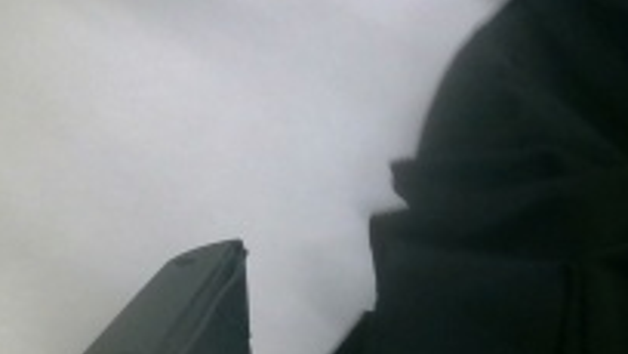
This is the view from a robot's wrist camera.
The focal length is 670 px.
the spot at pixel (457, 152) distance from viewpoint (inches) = 5.7
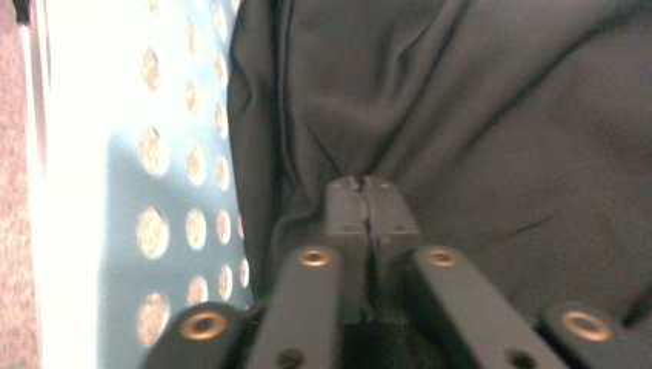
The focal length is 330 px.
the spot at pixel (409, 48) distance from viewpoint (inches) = 4.5
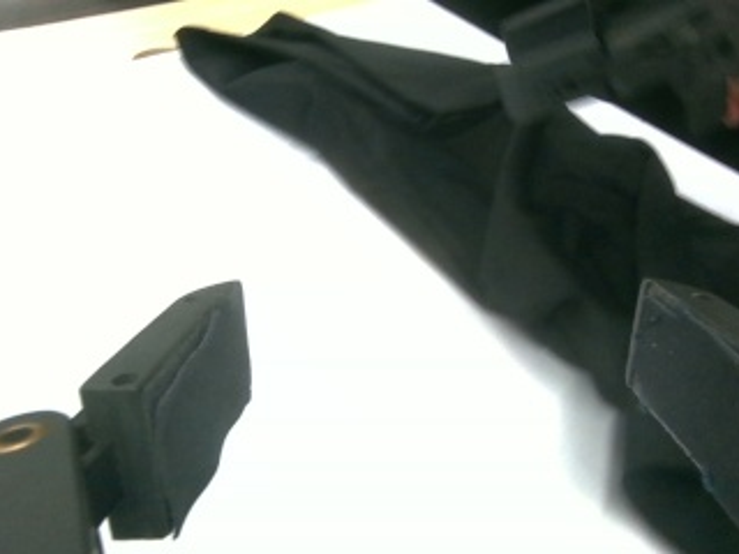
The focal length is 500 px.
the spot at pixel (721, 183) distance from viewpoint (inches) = 14.1
